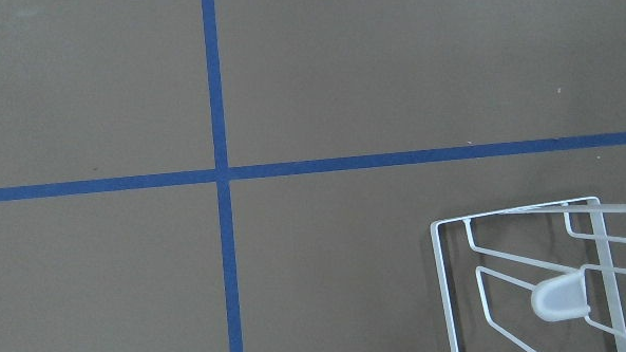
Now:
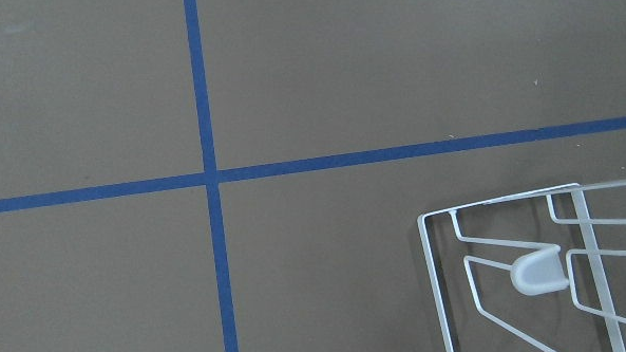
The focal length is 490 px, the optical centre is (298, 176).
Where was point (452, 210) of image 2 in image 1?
[466, 219]
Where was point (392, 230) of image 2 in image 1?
[403, 236]
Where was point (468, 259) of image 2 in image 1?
[480, 270]
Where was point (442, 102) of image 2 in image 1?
[462, 106]
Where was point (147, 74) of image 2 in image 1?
[160, 65]
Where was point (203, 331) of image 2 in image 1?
[208, 329]
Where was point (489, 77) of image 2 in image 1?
[511, 83]
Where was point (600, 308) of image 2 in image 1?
[610, 325]
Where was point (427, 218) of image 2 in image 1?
[440, 225]
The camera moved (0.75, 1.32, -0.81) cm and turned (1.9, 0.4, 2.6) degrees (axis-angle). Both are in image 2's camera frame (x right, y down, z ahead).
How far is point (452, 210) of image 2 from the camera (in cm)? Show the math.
Same point in image 1: (466, 219)
Lens distortion: small
Without the rotation = (466, 219) rotated by (-1.9, -0.4, -2.6) degrees = (465, 228)
Parallax in y = 228 - 210 = 18 px
Pixels from centre = 228 - 176 = 52 px
Depth = (focal length * move down - pixels from centre * move ahead) / parallax = (490 * 1.32 - 52 * (-0.81)) / 18 = (646.8 - (-42.12)) / 18 = 688.92 / 18 = 38.3 cm
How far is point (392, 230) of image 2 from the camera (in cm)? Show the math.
Same point in image 1: (403, 236)
Lens distortion: small
Without the rotation = (403, 236) rotated by (-1.9, -0.4, -2.6) degrees = (403, 248)
Parallax in y = 248 - 230 = 18 px
Pixels from centre = 248 - 176 = 72 px
Depth = (focal length * move down - pixels from centre * move ahead) / parallax = (490 * 1.32 - 72 * (-0.81)) / 18 = (646.8 - (-58.32)) / 18 = 705.12 / 18 = 39.2 cm
